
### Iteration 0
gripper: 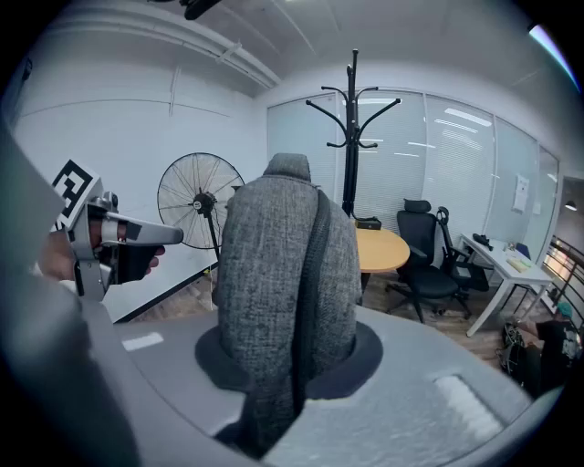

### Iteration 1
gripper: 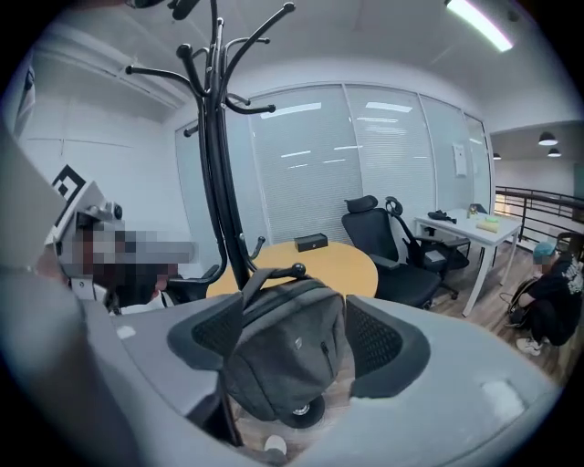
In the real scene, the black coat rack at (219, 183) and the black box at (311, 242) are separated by 0.86 m, point to point.
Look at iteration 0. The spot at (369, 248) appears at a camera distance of 0.89 m.
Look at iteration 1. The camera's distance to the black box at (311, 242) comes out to 1.01 m.
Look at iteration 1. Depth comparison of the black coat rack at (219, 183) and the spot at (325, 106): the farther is the spot at (325, 106).
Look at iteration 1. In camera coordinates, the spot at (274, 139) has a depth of 1.22 m.
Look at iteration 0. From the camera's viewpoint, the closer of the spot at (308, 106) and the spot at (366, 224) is the spot at (366, 224).
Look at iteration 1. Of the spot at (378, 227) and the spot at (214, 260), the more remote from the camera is the spot at (214, 260).
